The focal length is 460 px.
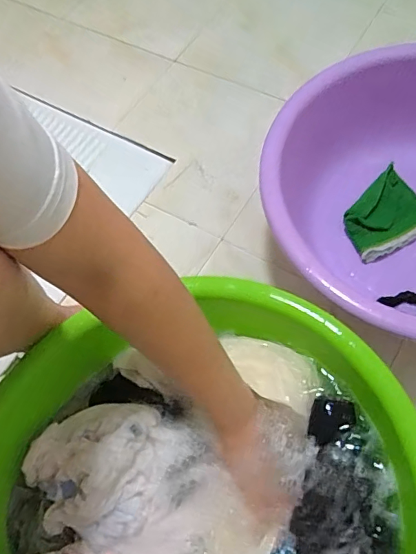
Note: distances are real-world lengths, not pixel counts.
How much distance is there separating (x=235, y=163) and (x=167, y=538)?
530 millimetres

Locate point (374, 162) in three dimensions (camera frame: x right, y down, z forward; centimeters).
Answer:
(26.9, -18.6, 71.6)

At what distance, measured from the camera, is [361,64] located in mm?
630

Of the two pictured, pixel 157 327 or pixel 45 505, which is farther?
pixel 45 505

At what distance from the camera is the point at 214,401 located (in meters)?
0.49

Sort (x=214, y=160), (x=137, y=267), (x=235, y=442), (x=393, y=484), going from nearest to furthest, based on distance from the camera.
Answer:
1. (x=137, y=267)
2. (x=393, y=484)
3. (x=235, y=442)
4. (x=214, y=160)

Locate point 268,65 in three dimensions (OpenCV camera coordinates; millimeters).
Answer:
(119, -414, 875)

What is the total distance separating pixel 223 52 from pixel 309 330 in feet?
2.17

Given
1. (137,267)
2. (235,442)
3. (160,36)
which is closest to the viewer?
(137,267)

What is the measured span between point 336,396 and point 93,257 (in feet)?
0.98

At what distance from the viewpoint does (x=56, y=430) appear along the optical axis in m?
0.50

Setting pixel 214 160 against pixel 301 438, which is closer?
pixel 301 438

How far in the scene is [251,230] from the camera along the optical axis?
2.286ft

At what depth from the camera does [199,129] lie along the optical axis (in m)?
0.82

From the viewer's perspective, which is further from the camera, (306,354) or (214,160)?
(214,160)

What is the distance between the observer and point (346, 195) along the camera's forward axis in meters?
0.74

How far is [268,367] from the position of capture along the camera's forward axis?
0.51 meters

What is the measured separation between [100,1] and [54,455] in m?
0.95

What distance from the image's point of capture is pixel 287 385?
496 mm

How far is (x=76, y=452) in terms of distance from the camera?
471 millimetres

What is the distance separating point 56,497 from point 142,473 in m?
0.08

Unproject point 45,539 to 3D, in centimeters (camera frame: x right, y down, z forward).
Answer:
(-15.6, 25.4, 47.2)

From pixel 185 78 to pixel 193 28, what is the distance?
0.502ft
